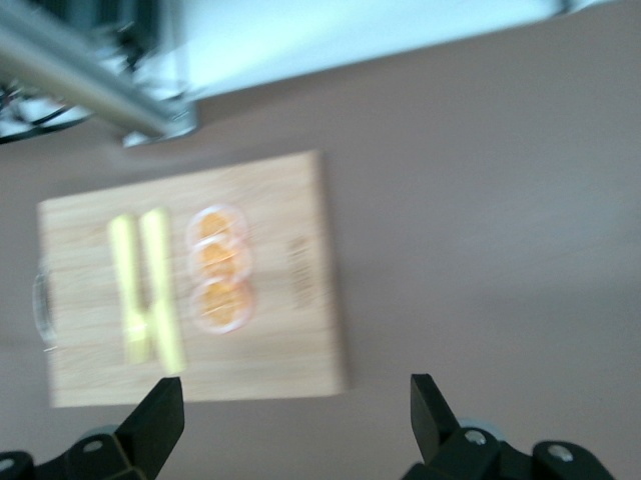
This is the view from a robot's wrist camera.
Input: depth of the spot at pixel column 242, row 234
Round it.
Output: roughly 39 centimetres
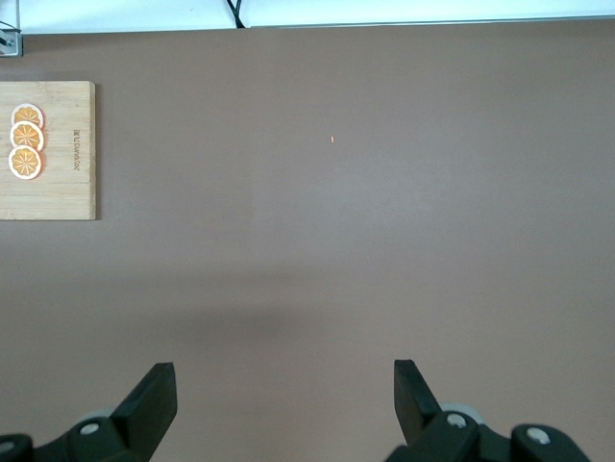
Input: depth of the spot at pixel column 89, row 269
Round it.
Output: roughly 65 centimetres
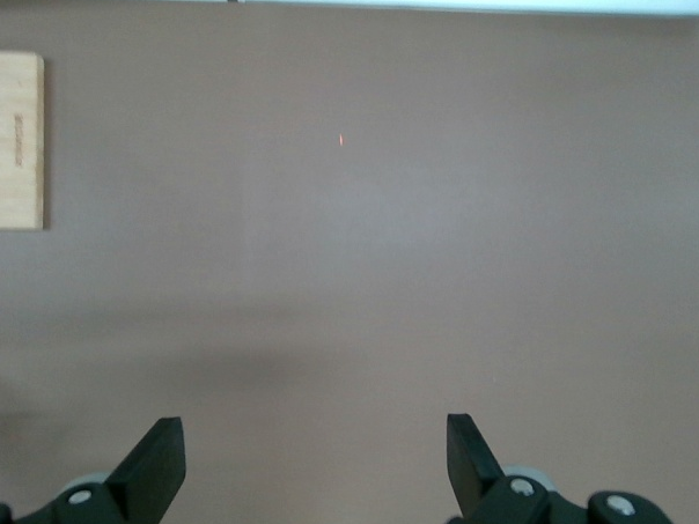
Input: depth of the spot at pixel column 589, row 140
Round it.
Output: roughly 65 centimetres
